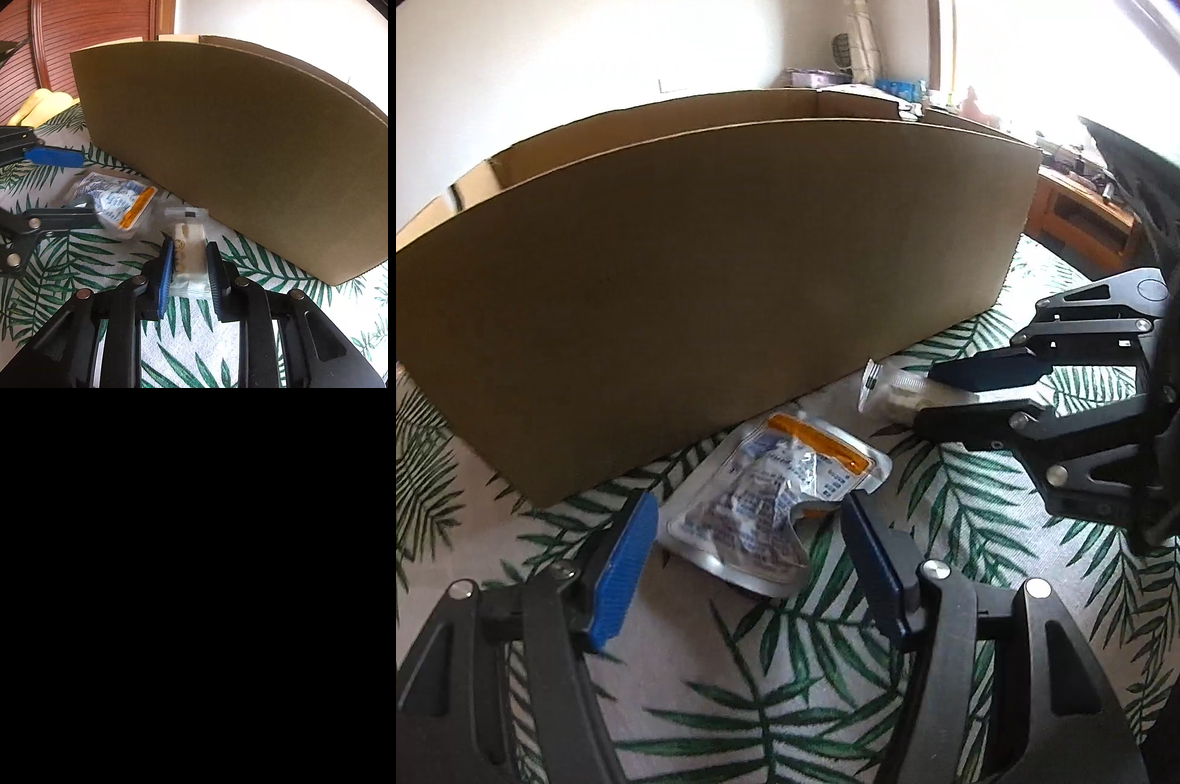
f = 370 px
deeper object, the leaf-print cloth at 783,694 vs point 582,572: the leaf-print cloth at 783,694
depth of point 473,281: 0.060 m
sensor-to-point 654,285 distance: 0.092 m
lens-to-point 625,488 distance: 0.142 m
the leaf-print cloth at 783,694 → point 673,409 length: 0.111 m
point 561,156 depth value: 0.203 m
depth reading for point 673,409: 0.134 m
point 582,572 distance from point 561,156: 0.290 m
